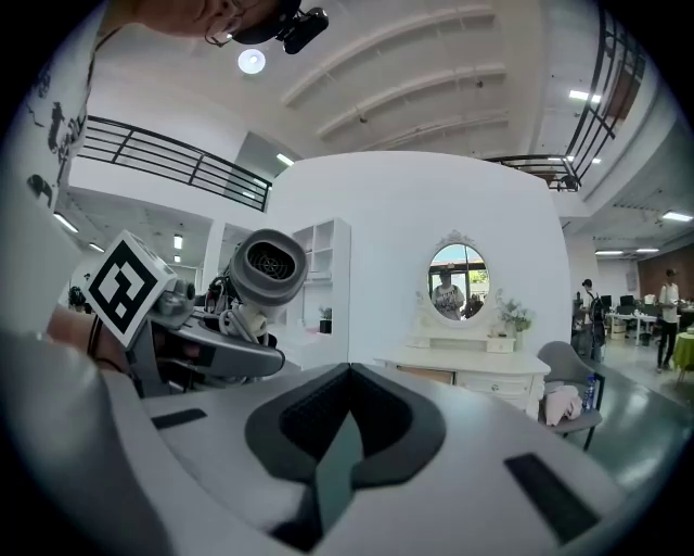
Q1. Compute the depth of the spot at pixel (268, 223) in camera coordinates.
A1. 272.1 cm

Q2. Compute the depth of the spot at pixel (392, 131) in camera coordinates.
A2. 367.9 cm

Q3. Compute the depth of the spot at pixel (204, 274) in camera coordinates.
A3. 203.6 cm

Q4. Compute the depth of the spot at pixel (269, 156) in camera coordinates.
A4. 344.5 cm

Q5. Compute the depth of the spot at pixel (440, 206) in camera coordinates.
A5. 118.3 cm

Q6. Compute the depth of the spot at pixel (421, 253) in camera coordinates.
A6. 124.4 cm

